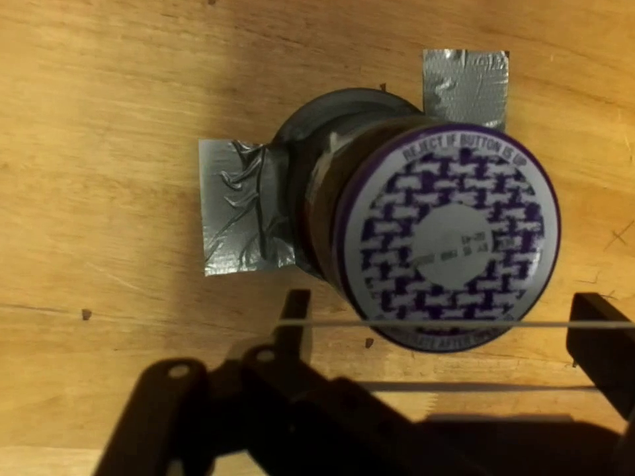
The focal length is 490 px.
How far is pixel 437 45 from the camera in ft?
0.814

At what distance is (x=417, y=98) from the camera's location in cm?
25.3

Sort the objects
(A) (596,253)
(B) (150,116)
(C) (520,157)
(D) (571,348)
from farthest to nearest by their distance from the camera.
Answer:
(A) (596,253), (B) (150,116), (D) (571,348), (C) (520,157)

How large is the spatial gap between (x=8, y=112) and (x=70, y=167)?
0.035 meters

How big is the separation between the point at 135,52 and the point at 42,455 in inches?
8.63

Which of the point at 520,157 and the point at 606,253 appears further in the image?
the point at 606,253

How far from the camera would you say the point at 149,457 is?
3.36 inches

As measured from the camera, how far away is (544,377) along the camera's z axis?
30.0 centimetres

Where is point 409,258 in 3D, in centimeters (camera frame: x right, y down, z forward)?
(2.6, 0.6, 13.4)

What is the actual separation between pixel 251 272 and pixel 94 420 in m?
0.119

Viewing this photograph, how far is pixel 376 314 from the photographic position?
0.449ft

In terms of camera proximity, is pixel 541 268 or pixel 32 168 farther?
pixel 32 168

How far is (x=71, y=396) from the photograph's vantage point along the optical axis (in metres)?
0.269

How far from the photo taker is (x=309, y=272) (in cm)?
26.4

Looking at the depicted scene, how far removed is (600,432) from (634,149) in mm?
242

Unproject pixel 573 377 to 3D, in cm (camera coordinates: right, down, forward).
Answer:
(16.5, 9.0, 30.2)

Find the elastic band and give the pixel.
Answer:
(455, 324)

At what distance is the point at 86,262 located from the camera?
25.5 cm
